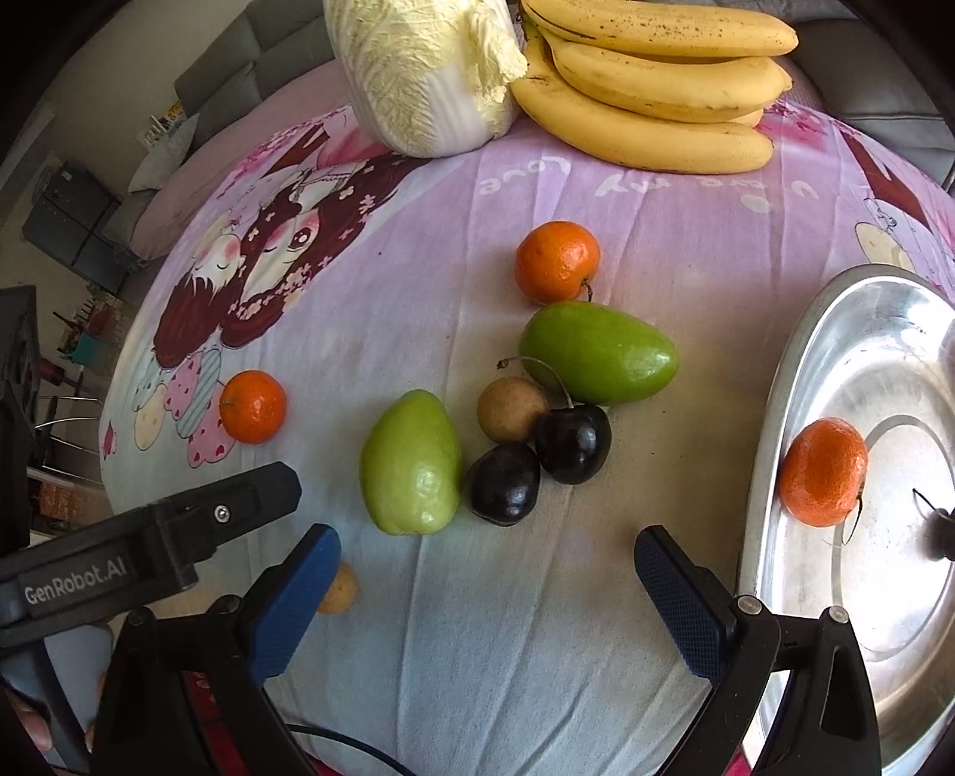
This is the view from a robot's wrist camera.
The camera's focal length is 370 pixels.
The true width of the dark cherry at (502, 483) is 0.025 meters.
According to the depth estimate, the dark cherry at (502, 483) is 0.114 meters from the camera.
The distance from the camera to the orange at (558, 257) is 0.125 meters.
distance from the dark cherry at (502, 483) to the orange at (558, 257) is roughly 0.084 meters
